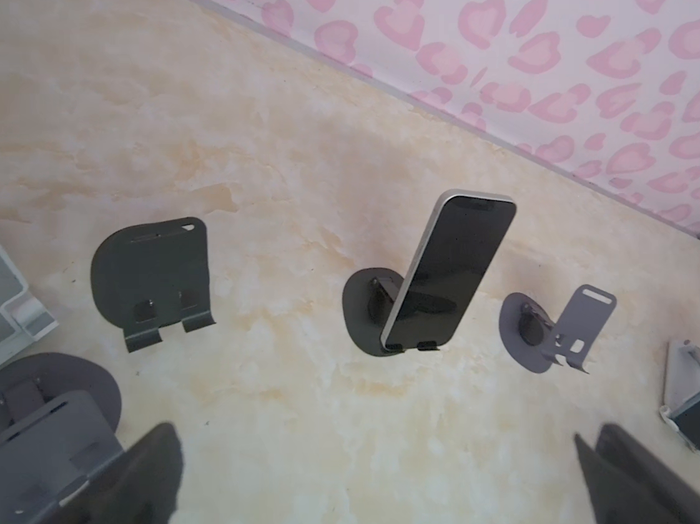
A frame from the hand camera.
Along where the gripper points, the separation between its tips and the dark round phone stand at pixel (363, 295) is 272 mm.
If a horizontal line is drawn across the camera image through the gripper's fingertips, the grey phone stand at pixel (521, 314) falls above it.
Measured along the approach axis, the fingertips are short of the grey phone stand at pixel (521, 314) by 328 mm.
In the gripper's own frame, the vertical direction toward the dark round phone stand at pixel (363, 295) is down.
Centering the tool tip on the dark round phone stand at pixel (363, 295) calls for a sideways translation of 15 mm left.
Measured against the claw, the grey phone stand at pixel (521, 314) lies right.
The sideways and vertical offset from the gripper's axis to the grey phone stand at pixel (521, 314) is 169 mm right and 239 mm down.
